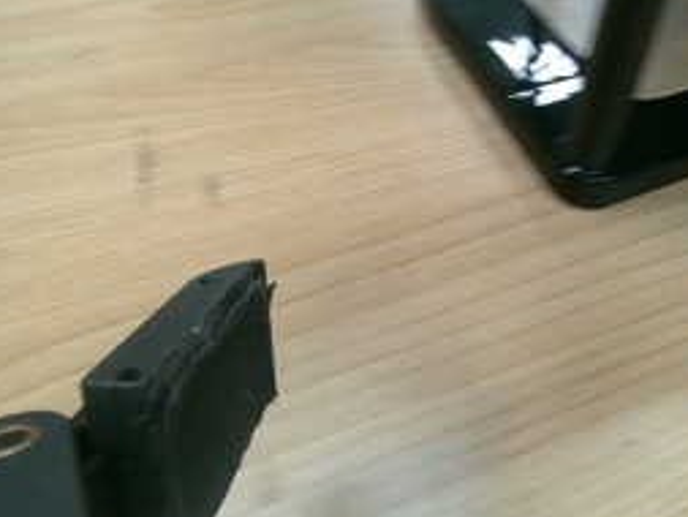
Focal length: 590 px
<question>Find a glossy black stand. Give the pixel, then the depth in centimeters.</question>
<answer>537,66, 20.4cm</answer>
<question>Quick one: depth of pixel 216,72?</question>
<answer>23.9cm</answer>
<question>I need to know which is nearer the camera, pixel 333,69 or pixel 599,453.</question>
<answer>pixel 599,453</answer>
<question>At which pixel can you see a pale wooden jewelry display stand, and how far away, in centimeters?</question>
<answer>pale wooden jewelry display stand not found</answer>
